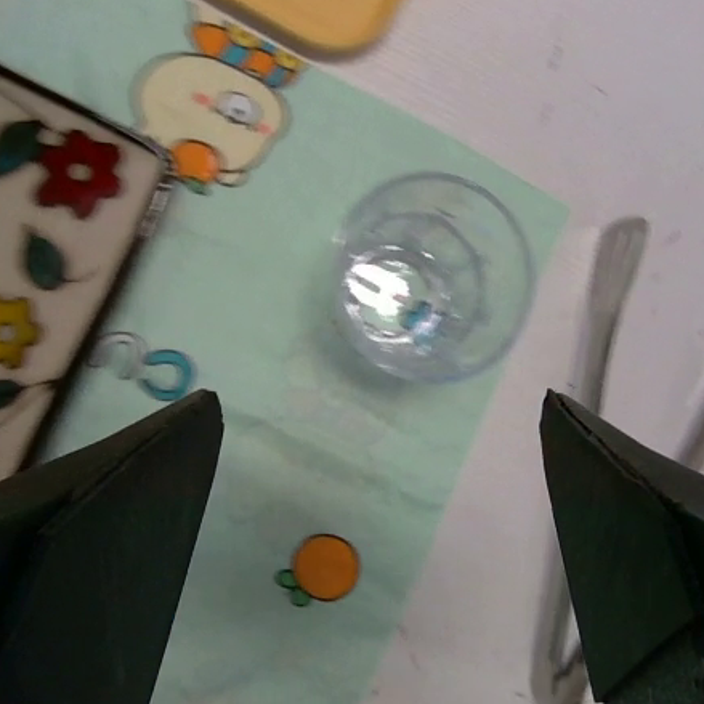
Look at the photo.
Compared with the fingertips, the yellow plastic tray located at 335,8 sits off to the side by 1.3 in to the left.
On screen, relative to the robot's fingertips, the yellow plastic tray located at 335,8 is higher.
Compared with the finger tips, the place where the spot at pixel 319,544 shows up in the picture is lower.
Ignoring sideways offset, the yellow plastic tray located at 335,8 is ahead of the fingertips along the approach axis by 10.2 in.
